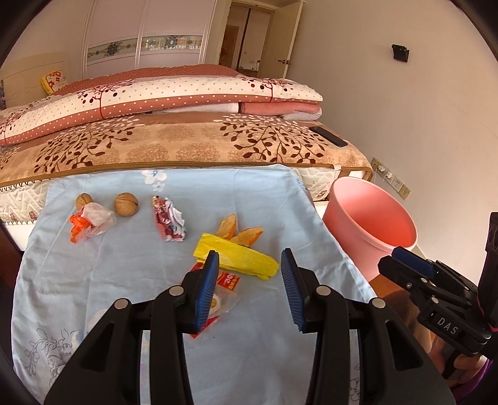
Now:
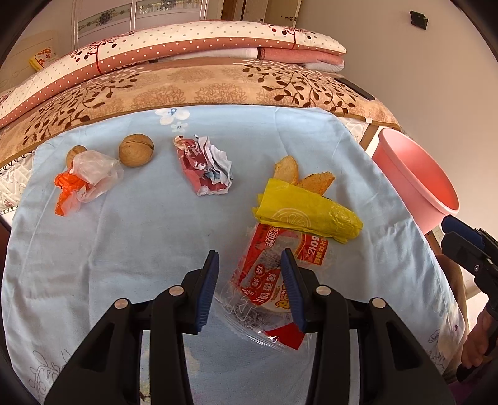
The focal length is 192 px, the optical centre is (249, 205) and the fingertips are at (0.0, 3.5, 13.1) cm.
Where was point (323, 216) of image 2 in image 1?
[240, 260]
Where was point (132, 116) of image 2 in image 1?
[125, 173]
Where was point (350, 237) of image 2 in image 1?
[270, 276]
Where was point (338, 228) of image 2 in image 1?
[254, 269]
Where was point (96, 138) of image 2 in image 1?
[97, 188]
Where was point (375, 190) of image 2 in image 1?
[312, 238]
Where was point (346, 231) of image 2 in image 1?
[263, 272]
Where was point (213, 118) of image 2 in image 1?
[183, 181]
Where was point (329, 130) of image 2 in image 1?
[280, 187]
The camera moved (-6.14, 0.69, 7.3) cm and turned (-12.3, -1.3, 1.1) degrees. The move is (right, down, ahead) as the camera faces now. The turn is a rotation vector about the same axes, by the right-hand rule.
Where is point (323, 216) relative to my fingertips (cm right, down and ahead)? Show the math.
In image 1: (240, 260)
Lens distortion: small
Corrected for the turn = (240, 260) rotated by (12.3, 1.3, -1.1) degrees = (245, 217)
Shift in x = 245 - 323 = -78 px
Pixels from centre = 245 - 249 = -4 px
Depth = (focal length * move right - pixels from centre * move ahead) / shift = (192 * (-6.14) - (-4) * 7.3) / (-78) = (-1178.88 - (-29.2)) / (-78) = -1149.68 / (-78) = 14.7 cm
Right of the camera ~ 6.0 cm
Down from the camera ~ 0.8 cm
From the fingertips = (right, down, depth) - fingertips = (6.0, 0.8, 14.7) - (0.0, 3.5, 13.1) = (6.0, -2.7, 1.6) cm
If I closed now, would that point be between the fingertips? no
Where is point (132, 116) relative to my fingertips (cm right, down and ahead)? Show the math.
In image 1: (125, 173)
Lens distortion: too large to triangulate
Depth by eye ~ 20.9 cm
Right of the camera ~ -16.2 cm
Down from the camera ~ -12.4 cm
From the fingertips = (right, down, depth) - fingertips = (-16.2, -12.4, 20.9) - (0.0, 3.5, 13.1) = (-16.2, -15.9, 7.8) cm
If I closed now, would that point be between the fingertips? no
